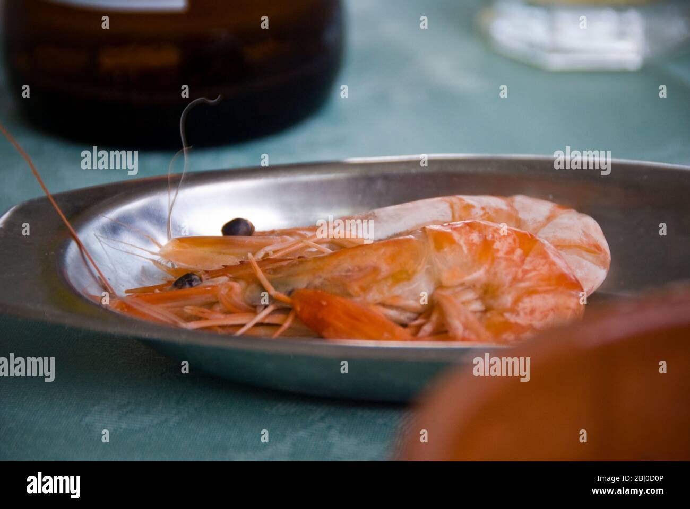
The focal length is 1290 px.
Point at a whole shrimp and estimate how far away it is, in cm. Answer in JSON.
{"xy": [389, 289], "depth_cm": 29.1}
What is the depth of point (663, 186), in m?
0.344
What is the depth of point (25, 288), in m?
0.279
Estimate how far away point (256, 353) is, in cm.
25.6
